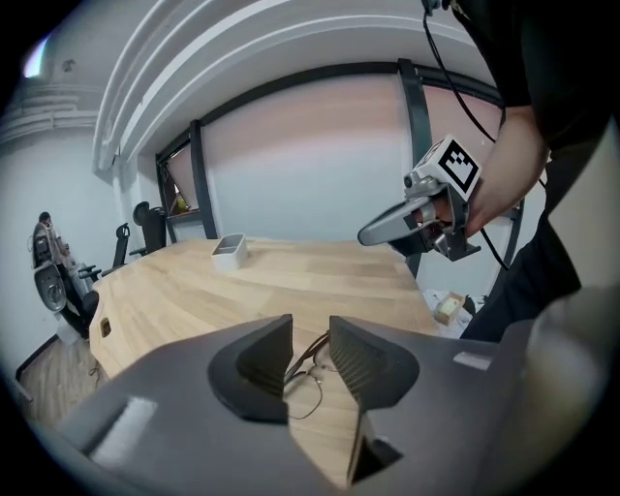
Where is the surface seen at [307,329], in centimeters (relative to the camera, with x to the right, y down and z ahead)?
(-0.3, 14.2, 22.4)

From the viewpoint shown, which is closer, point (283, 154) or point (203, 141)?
point (283, 154)

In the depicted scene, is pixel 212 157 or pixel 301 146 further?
pixel 212 157

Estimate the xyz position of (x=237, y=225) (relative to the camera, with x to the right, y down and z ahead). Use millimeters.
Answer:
(-667, -188, 1280)

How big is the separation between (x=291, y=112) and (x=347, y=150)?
0.492 metres

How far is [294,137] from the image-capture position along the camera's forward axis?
0.871 metres

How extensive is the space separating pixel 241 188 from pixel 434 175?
1292 millimetres

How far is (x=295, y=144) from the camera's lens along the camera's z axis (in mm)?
890

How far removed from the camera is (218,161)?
3.612 feet

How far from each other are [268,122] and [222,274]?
3.614 feet

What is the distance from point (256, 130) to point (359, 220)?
104.1cm

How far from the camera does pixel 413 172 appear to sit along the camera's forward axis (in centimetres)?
18.0

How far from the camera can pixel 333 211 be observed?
0.988m

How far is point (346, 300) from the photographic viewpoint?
28.2cm

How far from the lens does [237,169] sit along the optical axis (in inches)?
42.38

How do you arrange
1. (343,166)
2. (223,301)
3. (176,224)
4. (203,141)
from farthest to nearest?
(176,224) → (203,141) → (343,166) → (223,301)

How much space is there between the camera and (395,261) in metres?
0.413

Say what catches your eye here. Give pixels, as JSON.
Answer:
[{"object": "glasses", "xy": [307, 366]}, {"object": "small grey open tray", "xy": [230, 250]}]
